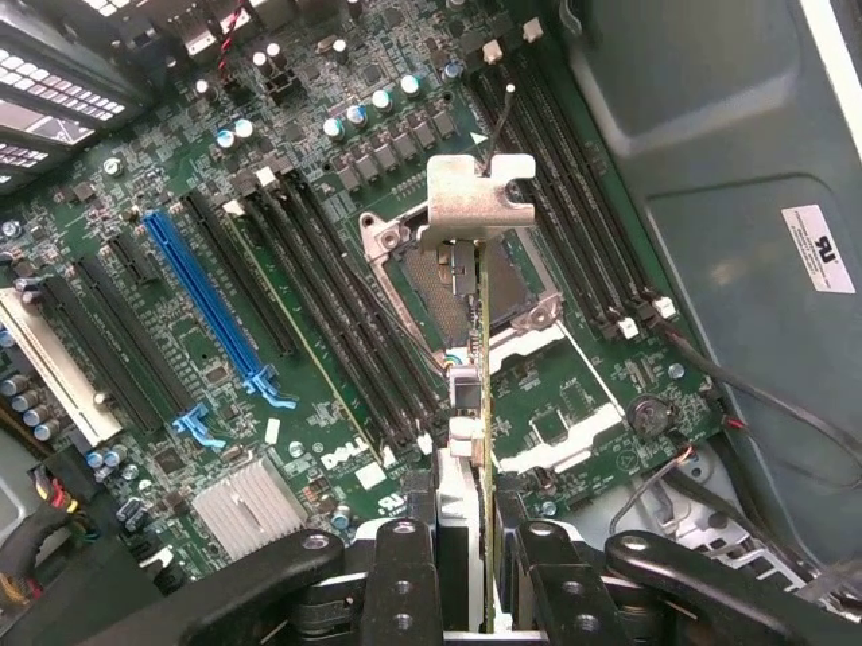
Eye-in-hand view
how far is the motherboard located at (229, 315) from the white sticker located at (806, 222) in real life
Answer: ~240 mm
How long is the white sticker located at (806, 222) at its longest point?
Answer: ~30 mm
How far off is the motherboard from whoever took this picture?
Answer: ~264 mm
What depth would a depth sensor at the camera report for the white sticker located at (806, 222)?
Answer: ~162 mm
